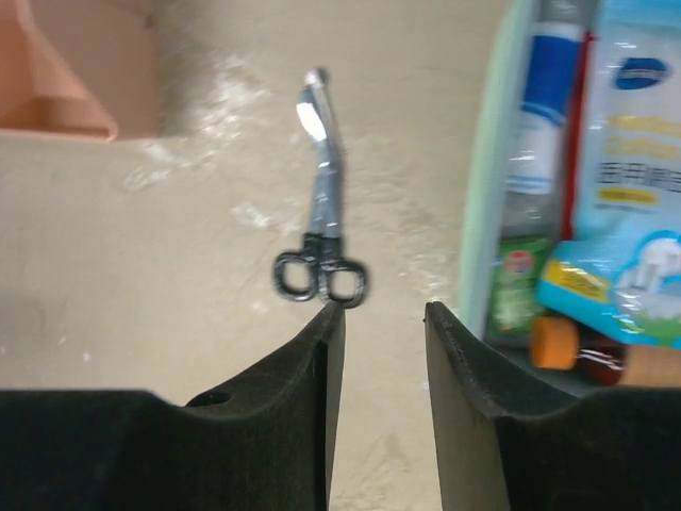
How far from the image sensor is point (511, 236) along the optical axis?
25.6 centimetres

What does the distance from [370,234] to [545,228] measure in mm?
105

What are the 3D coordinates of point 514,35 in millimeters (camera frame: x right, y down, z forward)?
(66, -84, 170)

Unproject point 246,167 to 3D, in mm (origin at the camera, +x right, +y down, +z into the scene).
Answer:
(-58, -55, 298)

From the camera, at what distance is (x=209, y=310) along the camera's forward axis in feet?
1.097

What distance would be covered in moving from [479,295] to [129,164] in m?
0.240

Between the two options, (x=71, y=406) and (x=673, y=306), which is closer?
(x=71, y=406)

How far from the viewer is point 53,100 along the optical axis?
310mm

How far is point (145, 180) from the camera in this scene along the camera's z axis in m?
0.316

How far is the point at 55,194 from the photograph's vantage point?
13.13 inches

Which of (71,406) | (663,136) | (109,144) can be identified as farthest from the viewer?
(109,144)

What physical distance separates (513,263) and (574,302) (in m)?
0.038

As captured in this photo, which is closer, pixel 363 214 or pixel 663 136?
pixel 663 136

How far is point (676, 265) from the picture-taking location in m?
0.204

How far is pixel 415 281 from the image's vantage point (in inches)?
11.59

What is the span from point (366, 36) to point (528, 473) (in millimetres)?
257

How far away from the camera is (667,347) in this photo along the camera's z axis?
217 millimetres
